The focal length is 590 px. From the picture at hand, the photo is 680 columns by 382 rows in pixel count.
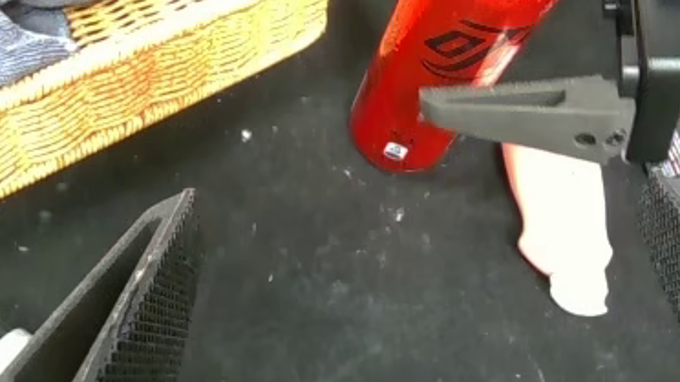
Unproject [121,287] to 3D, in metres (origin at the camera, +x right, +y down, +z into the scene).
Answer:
(-0.034, 0.015, 0.094)

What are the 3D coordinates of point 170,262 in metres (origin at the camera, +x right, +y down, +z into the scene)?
(-0.029, 0.012, 0.102)

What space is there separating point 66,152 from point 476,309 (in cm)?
20.9

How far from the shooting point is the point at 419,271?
298 mm

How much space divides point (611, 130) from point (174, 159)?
20.0 cm

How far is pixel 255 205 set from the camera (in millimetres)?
295

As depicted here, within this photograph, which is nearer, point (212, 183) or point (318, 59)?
point (212, 183)

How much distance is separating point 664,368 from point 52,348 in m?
0.32

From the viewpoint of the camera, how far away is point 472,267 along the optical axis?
0.31 meters

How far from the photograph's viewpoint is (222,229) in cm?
28.6

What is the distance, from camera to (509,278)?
308 millimetres

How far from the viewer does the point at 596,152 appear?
0.21 m

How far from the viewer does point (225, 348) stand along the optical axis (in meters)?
0.26

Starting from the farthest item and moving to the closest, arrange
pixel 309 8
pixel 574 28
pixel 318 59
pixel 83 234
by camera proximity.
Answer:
1. pixel 574 28
2. pixel 318 59
3. pixel 309 8
4. pixel 83 234

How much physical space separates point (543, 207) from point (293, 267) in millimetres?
135

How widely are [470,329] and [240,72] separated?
178mm

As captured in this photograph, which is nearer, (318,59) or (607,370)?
(607,370)

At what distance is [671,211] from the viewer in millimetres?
109

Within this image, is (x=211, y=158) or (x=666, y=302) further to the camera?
(x=666, y=302)

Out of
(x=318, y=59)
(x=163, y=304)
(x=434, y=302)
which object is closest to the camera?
(x=163, y=304)

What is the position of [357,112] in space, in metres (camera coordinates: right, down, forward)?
(0.010, -0.040, 0.309)

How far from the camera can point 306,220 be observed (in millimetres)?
297

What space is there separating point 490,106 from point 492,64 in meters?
0.04
